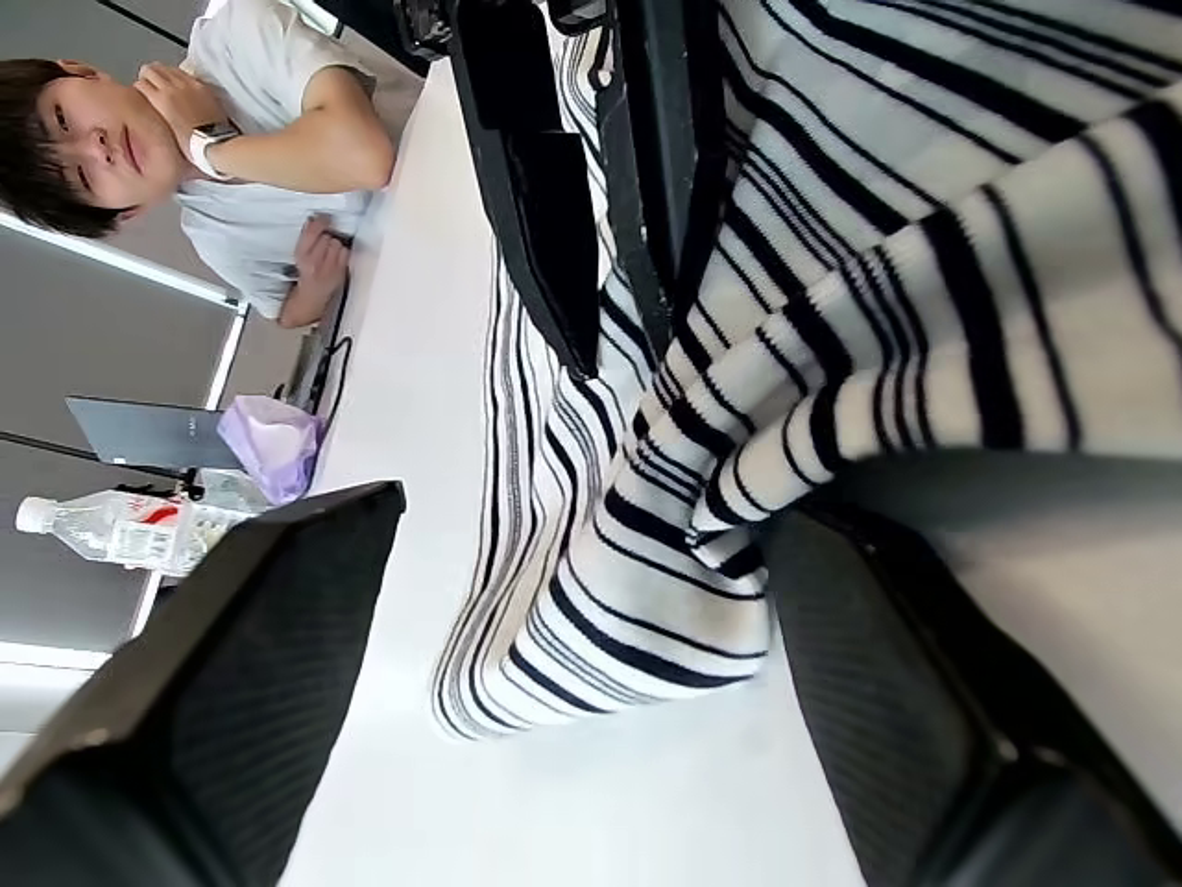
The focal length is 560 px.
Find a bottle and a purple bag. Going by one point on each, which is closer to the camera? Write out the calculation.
Bottle: at (113, 527), depth ≈ 53.0 cm
Purple bag: at (272, 435), depth ≈ 60.5 cm
Compare the depths: 53.0 < 60.5
Closer to the camera: bottle
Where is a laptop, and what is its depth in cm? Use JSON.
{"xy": [157, 435], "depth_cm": 73.8}
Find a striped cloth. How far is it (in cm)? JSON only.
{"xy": [1040, 211], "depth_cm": 6.9}
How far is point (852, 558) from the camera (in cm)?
6.7
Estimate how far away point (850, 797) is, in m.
0.07
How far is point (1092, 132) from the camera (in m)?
0.07
